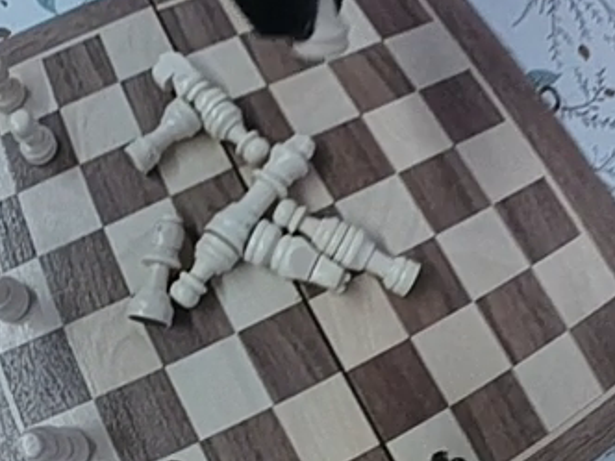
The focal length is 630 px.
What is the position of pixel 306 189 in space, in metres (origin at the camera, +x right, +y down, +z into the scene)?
(0.000, -0.016, 0.253)

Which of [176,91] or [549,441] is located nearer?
[549,441]

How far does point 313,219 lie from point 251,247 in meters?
0.026

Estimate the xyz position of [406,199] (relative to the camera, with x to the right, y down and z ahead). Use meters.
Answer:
(0.040, -0.013, 0.255)

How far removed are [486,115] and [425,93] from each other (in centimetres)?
2.9

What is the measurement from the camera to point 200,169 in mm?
253

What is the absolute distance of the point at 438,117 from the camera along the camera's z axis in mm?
269

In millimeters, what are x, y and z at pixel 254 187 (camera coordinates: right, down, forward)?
(-20, -16, 239)

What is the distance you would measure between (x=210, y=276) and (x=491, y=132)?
13.7 centimetres

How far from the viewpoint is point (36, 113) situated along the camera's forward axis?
0.848 ft

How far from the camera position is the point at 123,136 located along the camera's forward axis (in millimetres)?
257

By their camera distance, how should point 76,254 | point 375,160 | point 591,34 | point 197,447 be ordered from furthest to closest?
point 591,34 → point 375,160 → point 76,254 → point 197,447

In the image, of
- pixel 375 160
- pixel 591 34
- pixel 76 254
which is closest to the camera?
pixel 76 254

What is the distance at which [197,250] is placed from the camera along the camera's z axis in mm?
229

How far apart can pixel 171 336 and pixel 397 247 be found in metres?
0.093

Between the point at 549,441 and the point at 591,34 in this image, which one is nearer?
the point at 549,441

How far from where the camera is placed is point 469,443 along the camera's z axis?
22.2cm

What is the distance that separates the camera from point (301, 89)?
0.884 feet

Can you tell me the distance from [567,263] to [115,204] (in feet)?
0.614

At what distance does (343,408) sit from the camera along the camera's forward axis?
0.738 feet

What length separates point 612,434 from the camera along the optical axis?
22.5 centimetres

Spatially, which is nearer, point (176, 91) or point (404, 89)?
point (176, 91)

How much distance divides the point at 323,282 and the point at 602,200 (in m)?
0.134
